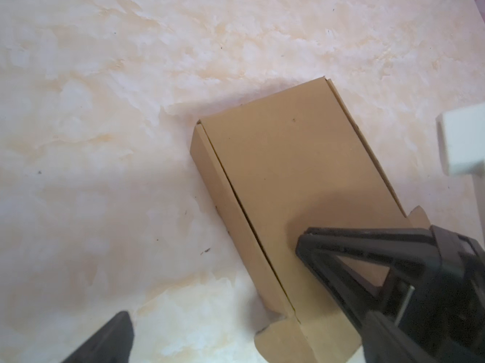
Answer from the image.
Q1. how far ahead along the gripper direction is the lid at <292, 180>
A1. For the fingertips to be even with the lid at <292, 180>, the arm must advance 124 mm.

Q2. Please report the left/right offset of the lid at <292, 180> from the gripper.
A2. I need to move sideways to line up with the lid at <292, 180>, and the move is 41 mm right.

